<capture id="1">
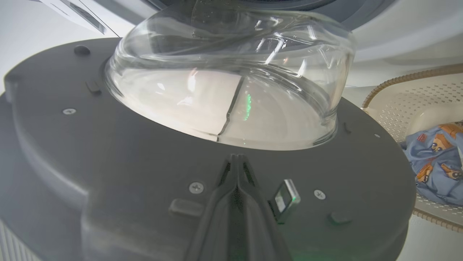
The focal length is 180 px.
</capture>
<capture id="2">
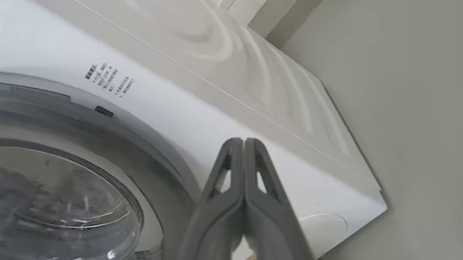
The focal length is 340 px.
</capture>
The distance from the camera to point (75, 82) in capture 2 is 356 mm.
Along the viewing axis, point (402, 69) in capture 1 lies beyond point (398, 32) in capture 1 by 85 mm.
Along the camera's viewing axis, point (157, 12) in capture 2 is 478 mm out.
